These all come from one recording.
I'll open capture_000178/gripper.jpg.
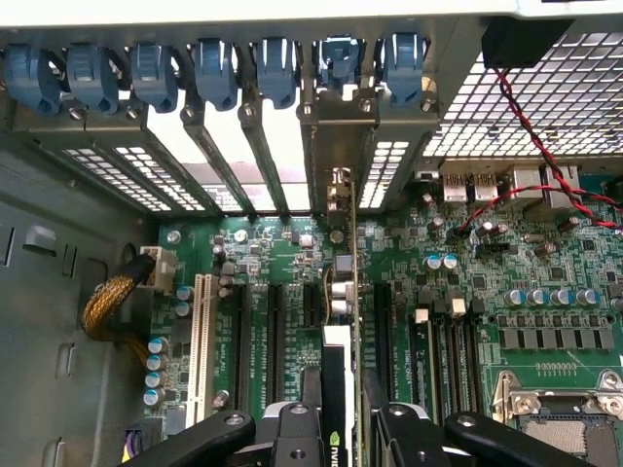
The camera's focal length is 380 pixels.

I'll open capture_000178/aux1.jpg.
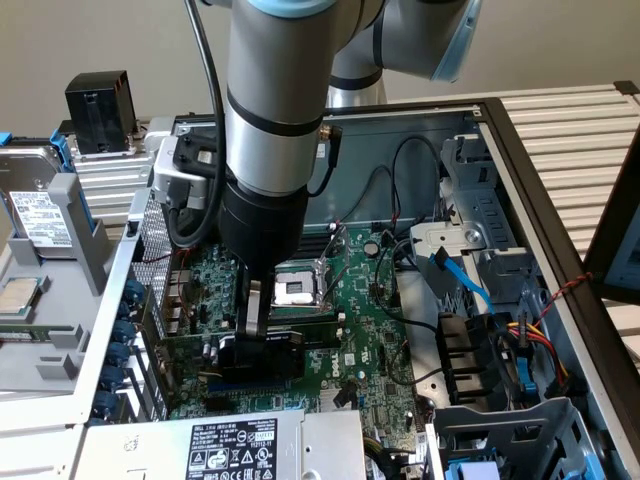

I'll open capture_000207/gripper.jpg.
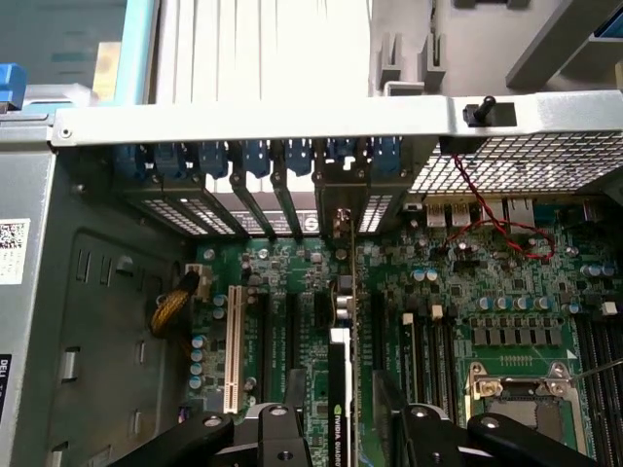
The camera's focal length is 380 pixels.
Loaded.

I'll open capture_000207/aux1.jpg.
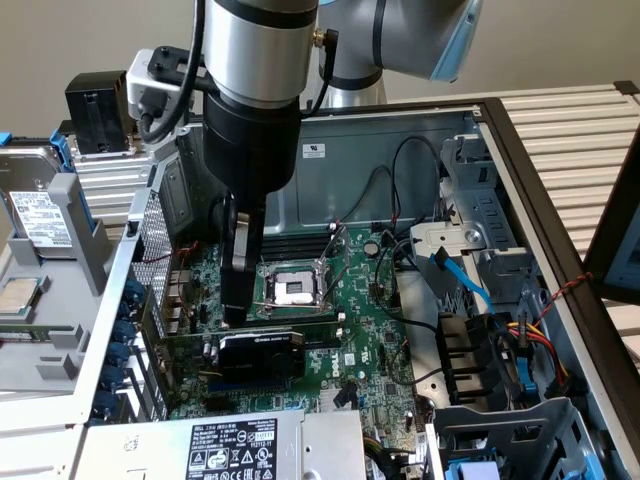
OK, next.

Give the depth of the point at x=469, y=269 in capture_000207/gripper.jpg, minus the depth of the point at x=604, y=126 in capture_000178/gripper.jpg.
10.5 cm

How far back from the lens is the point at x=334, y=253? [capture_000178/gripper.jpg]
23.1 cm

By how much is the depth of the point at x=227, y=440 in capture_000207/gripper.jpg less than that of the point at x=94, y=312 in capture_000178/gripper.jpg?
7.1 cm

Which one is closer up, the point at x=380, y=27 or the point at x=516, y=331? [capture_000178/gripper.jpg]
The point at x=380, y=27

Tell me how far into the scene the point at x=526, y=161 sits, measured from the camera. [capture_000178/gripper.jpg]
20.4 cm

